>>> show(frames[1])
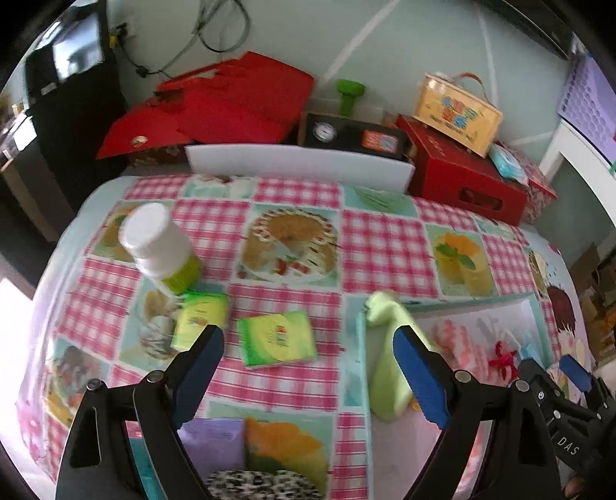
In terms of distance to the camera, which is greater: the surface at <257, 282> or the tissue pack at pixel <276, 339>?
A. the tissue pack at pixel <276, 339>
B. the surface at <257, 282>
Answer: B.
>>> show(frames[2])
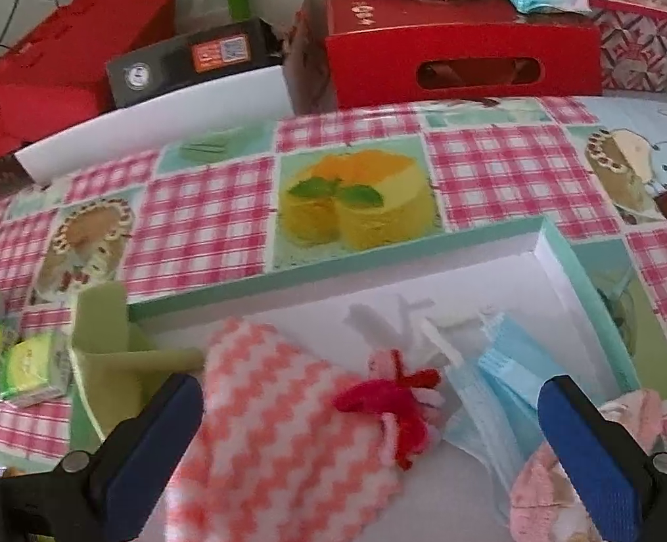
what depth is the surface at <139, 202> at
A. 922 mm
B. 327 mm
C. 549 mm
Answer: B.
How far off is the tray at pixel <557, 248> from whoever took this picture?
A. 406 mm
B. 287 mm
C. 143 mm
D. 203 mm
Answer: D.
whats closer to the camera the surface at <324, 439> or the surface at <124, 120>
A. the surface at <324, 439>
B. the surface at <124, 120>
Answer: A.
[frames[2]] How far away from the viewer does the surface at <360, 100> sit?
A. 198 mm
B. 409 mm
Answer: B.
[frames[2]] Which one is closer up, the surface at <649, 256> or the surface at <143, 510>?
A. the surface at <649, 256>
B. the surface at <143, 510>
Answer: B.
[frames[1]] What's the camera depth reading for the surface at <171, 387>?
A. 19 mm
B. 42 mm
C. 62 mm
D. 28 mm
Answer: C.
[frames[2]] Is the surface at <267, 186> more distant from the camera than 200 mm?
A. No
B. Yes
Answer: B.
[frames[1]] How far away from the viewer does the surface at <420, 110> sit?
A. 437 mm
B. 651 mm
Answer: A.
